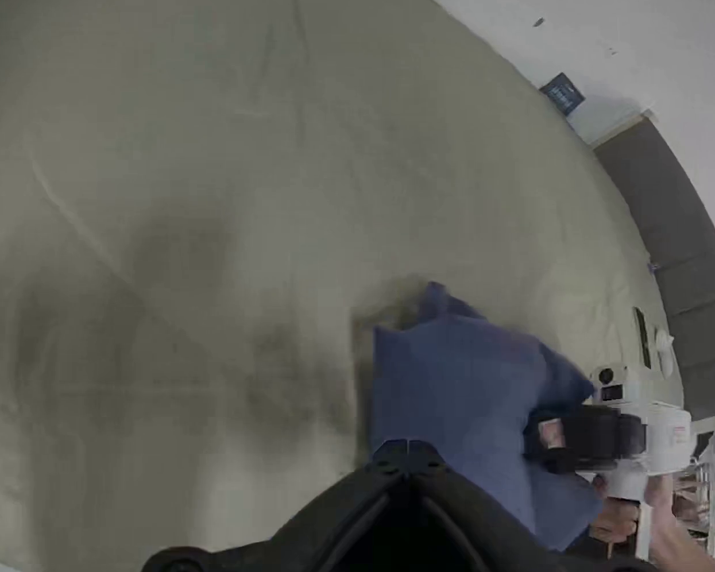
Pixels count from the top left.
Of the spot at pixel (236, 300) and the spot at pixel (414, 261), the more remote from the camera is the spot at pixel (414, 261).
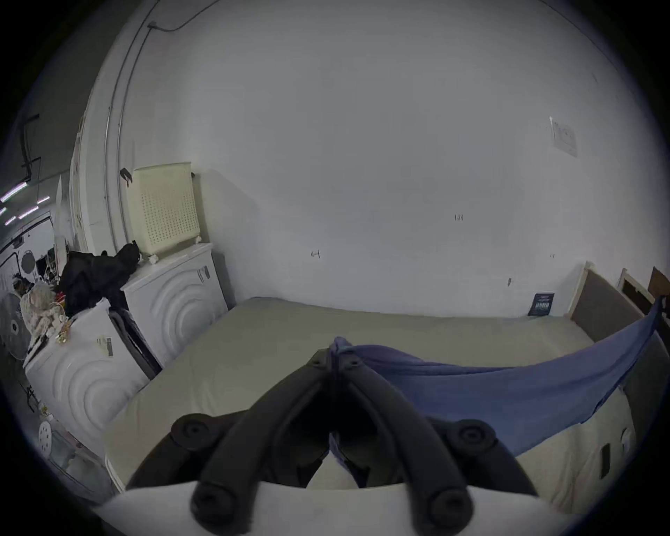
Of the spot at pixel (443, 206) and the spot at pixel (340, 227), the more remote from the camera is the spot at pixel (340, 227).
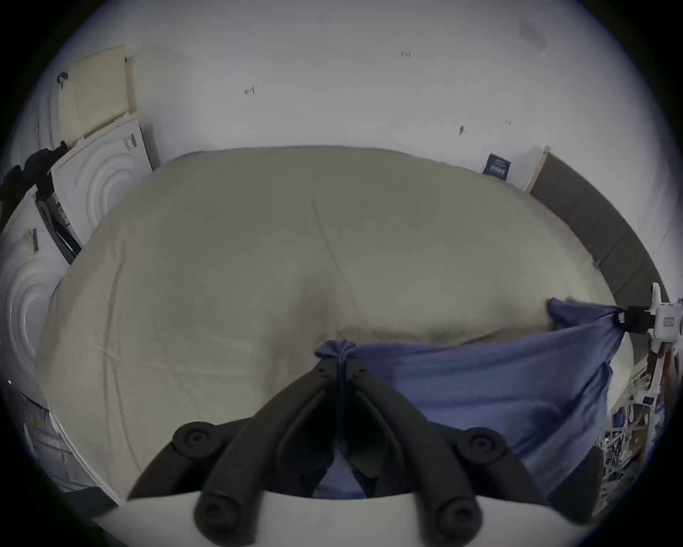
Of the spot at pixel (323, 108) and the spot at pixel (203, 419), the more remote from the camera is the spot at pixel (323, 108).
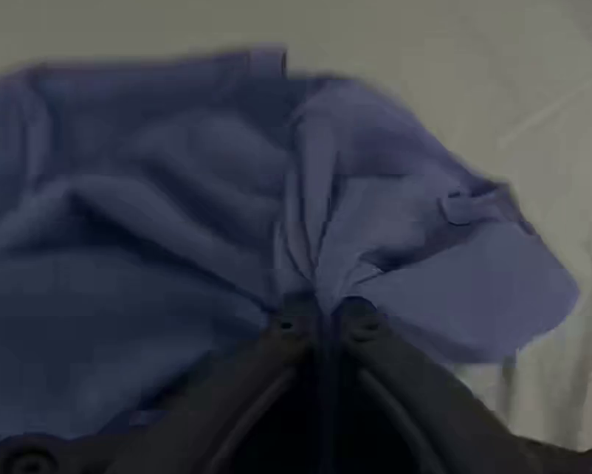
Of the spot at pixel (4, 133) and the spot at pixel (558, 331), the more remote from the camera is the spot at pixel (558, 331).
